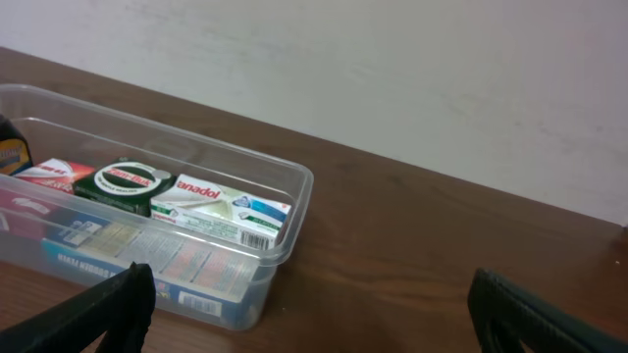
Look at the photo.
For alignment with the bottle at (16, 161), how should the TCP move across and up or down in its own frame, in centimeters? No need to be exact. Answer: 28 centimeters to the left; 4 centimeters down
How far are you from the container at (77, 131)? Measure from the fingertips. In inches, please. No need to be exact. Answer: 14 inches
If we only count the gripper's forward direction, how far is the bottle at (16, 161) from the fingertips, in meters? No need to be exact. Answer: 0.20 meters
